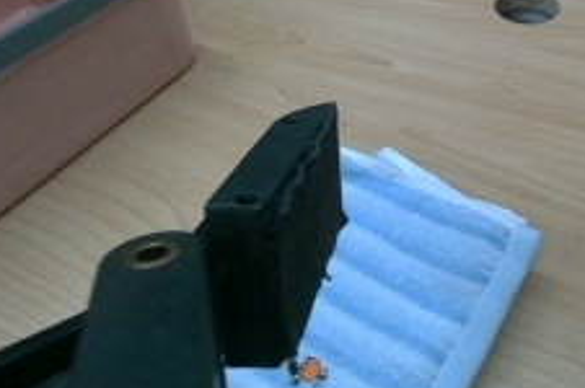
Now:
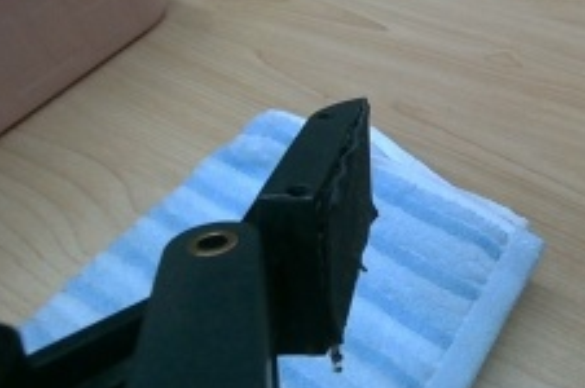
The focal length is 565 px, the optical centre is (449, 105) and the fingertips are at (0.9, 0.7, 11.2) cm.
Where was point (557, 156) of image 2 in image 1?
[550, 167]
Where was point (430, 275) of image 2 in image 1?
[448, 267]
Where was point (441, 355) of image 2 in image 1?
[460, 330]
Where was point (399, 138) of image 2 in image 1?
[412, 157]
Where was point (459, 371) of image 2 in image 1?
[475, 344]
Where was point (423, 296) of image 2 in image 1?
[442, 284]
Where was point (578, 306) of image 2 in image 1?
[572, 290]
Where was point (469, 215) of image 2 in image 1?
[477, 216]
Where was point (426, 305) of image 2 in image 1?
[445, 292]
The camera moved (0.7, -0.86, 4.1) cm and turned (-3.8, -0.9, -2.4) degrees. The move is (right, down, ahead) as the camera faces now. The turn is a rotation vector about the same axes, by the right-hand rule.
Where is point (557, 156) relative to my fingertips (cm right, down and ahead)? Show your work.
Match in image 1: (550, 167)
Lens distortion: small
Corrected for the turn = (550, 167) rotated by (3.8, 0.9, 2.4) degrees = (557, 134)
Shift in y = 134 − 156 = -22 px
Pixels from centre = 134 − 105 = 29 px
Depth = (focal length × move down − pixels from centre × move ahead) / shift = (565 × (-0.86) − 29 × 4.1) / (-22) = (-485.9 − 118.9) / (-22) = -604.8 / (-22) = 27.5 cm
Right of the camera = (x − centre x) × depth / focal length = (557 − 449) × 27.5 / 565 = 5.3 cm
Down from the camera = (y − centre y) × depth / focal length = (156 − 105) × 27.5 / 565 = 2.5 cm
Offset = (right, down, depth) − fingertips = (5.3, 2.5, 27.5) − (0.9, 0.7, 11.2) = (4.4, 1.8, 16.3) cm
If I closed now, would that point be between the fingertips? no
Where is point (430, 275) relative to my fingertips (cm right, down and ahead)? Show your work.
Match in image 1: (448, 267)
Lens distortion: small
Corrected for the turn = (448, 267) rotated by (3.8, 0.9, 2.4) degrees = (451, 227)
Shift in y = 227 − 275 = -48 px
Pixels from centre = 227 − 105 = 122 px
Depth = (focal length × move down − pixels from centre × move ahead) / shift = (565 × (-0.86) − 122 × 4.1) / (-48) = (-485.9 − 500.2) / (-48) = -986.1 / (-48) = 20.5 cm
Right of the camera = (x − centre x) × depth / focal length = (430 − 449) × 20.5 / 565 = -0.7 cm
Down from the camera = (y − centre y) × depth / focal length = (275 − 105) × 20.5 / 565 = 6.2 cm
Offset = (right, down, depth) − fingertips = (-0.7, 6.2, 20.5) − (0.9, 0.7, 11.2) = (-1.6, 5.5, 9.3) cm
If I closed now, would that point be between the fingertips? no
